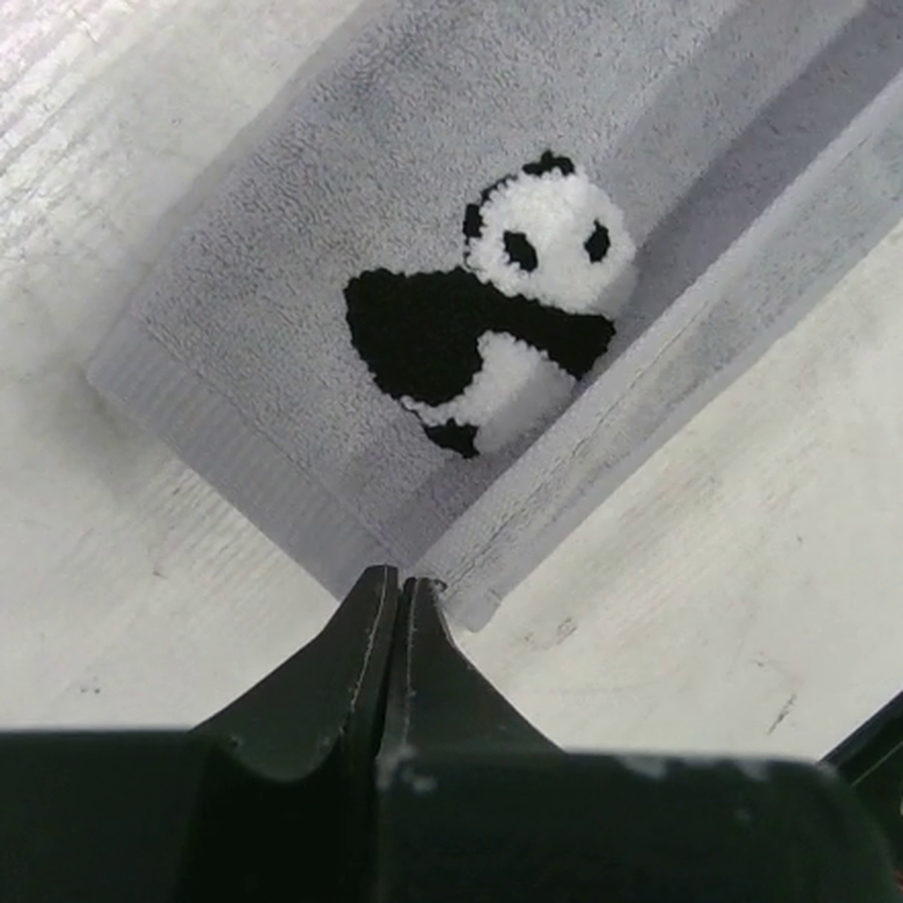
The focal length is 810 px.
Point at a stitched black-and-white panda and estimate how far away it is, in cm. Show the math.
Position in the image: (482, 347)
Edge pixels: (387, 393), (624, 232)
Size in the image = sqrt((624 - 387)**2 + (393 - 232)**2) = 287 px
True size ~ 6.6 cm
Distance = focal length * true size / size in the image = 810 * 6.6 / 287 = 18.6 cm
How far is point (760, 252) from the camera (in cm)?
18.9
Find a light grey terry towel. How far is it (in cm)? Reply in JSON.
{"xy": [414, 216], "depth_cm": 17.7}
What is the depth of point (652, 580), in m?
0.25
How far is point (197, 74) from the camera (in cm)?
16.0
